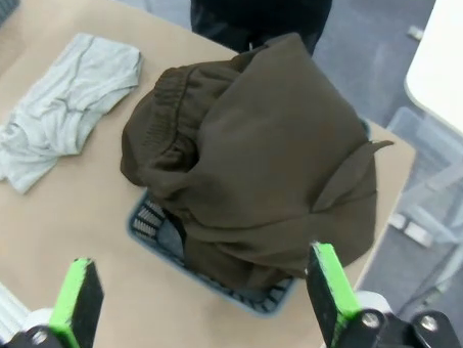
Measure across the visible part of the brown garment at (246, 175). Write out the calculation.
True size ≈ 24.4 cm
Endpoints: (179, 224), (348, 102)
Apparent size = √((348 - 179)² + (224 - 102)²) = 208 px
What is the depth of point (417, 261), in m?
1.397
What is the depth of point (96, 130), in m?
0.643
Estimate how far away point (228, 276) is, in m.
0.442
